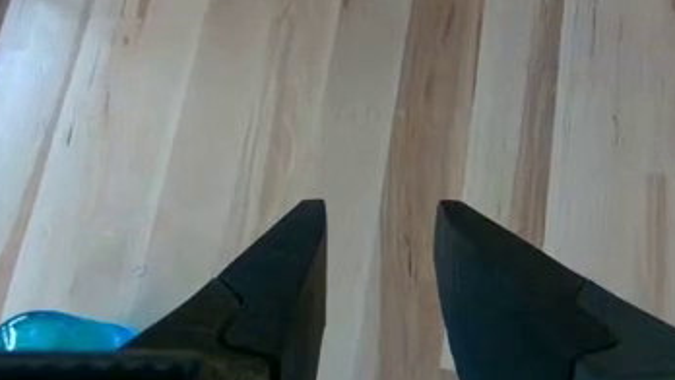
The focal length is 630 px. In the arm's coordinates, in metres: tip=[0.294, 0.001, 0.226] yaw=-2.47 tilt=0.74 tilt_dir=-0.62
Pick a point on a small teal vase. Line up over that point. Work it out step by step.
Small teal vase: at (41, 330)
Where the gripper would land: (466, 313)
Error right in the picture ≈ -0.188 m
Error up in the picture ≈ -0.009 m
Picture right, in the arm's axes = (cos(yaw), sin(yaw)) = (cos(-2.47), sin(-2.47)) = (-0.783, -0.622)
Picture up, in the arm's axes = (-sin(yaw), cos(yaw)) = (0.622, -0.783)
Move = error right · picture right + error up · picture up = -0.188 · (-0.783, -0.622) + (-0.009) · (0.622, -0.783) = (0.142, 0.124) m
Goal = tip + move = (0.294, 0.001) + (0.142, 0.124) = (0.436, 0.125) m
Length of the move = √(0.142² + 0.124²) = 0.189 m
Lined up before the move (within 0.02 m)? 0.189 ≥ 0.02, so no
